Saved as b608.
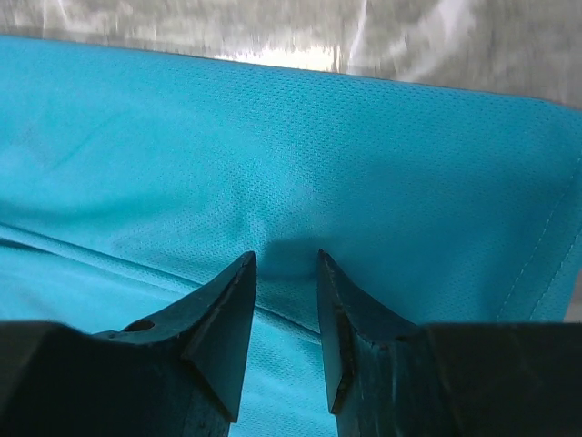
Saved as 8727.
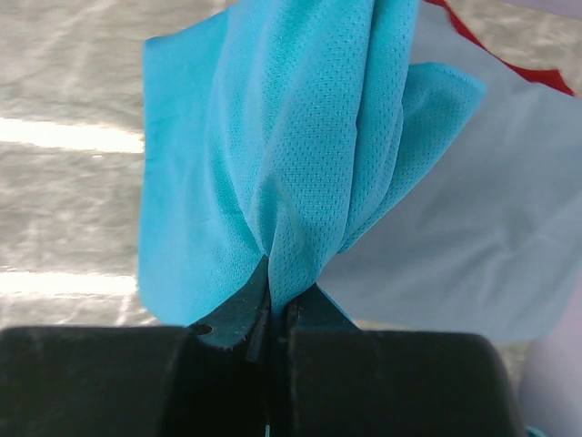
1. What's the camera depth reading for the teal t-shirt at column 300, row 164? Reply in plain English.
104 millimeters.
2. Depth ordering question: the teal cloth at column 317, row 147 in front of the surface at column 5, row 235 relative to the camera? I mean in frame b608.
yes
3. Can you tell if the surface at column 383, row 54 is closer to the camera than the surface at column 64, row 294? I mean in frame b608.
yes
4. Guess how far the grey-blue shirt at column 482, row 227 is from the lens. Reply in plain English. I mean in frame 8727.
It's about 270 millimeters away.
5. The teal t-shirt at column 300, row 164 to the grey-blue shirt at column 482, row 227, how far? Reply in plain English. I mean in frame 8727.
Roughly 217 millimeters in a straight line.
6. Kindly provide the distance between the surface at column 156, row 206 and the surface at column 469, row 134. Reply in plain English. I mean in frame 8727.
Roughly 230 millimeters in a straight line.
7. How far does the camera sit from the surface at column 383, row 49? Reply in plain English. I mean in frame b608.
That's 116 millimeters.
